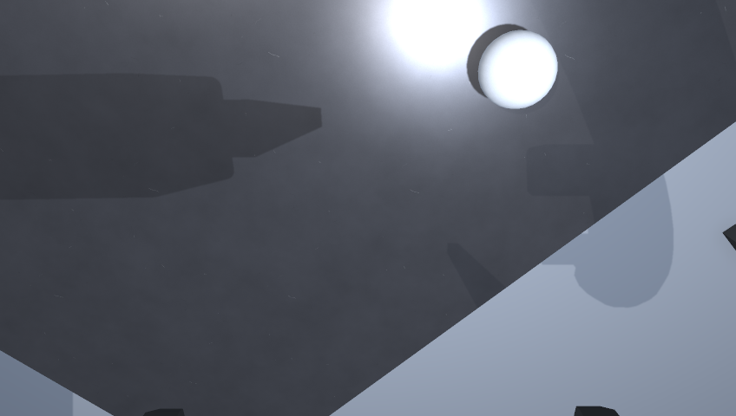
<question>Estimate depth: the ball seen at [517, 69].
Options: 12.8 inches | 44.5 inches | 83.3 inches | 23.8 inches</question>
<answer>12.8 inches</answer>
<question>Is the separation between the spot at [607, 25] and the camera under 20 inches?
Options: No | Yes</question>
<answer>Yes</answer>
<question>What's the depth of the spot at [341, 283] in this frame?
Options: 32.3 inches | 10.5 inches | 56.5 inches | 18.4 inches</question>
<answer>18.4 inches</answer>
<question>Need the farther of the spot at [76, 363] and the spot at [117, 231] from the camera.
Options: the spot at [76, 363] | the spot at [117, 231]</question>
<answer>the spot at [76, 363]</answer>
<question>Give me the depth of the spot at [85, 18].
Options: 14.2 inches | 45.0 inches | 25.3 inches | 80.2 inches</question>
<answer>14.2 inches</answer>
